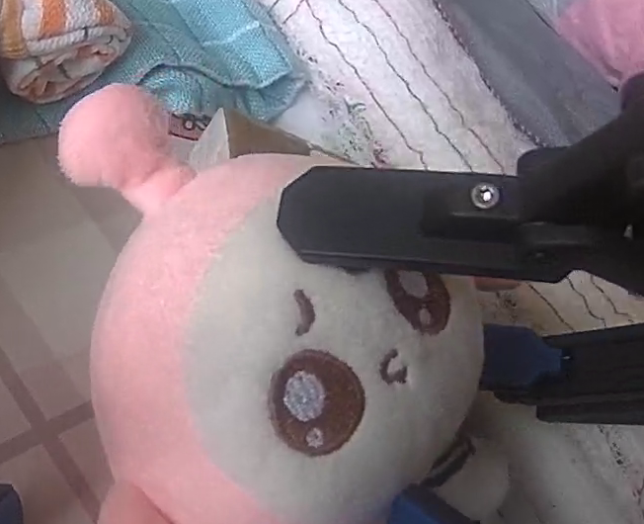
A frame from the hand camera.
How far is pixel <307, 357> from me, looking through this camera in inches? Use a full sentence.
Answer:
From the lens, pixel <307, 357> is about 5.4 inches away.
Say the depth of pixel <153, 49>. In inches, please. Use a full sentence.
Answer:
Along the camera's viewing axis, pixel <153, 49> is 9.5 inches out.
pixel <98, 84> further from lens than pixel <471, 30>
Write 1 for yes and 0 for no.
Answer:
0
